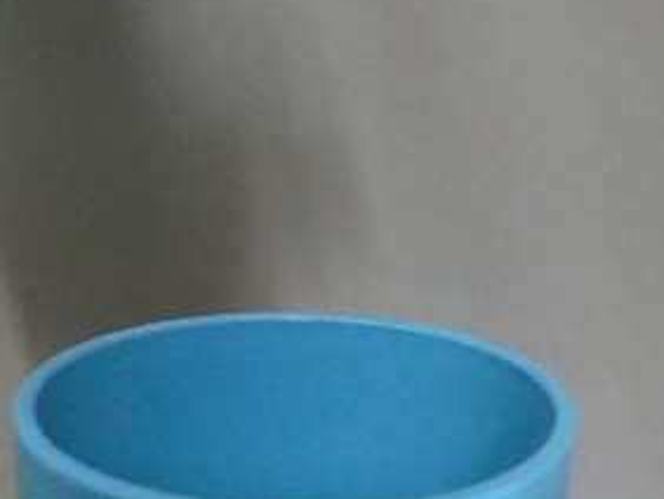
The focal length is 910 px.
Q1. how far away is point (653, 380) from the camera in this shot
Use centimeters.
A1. 28.1

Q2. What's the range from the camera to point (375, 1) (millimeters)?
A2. 262

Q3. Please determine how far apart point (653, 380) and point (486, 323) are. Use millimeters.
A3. 57

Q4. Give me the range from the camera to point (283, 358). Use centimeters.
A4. 16.2

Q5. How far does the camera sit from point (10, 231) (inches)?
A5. 10.2

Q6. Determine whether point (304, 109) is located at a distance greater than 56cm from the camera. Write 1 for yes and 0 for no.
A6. 0

